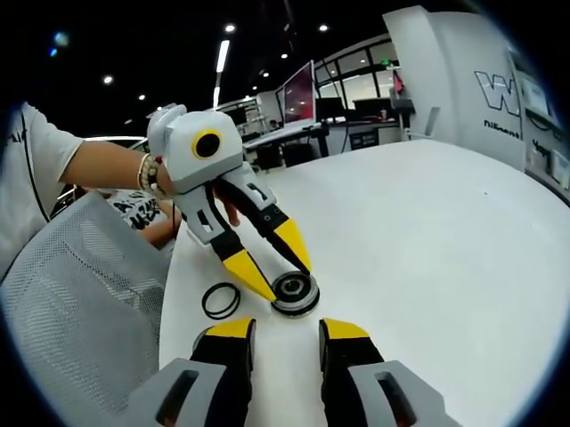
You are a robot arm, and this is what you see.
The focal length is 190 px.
**Give me the depth of the held wheel.**
14.8 cm

**Could you estimate how far the point at <192, 309> is from the camera?**
17.2 cm

**I'm trying to figure out if the point at <373, 190> or the point at <244, 312> is closer to the camera. Which?**
the point at <244, 312>

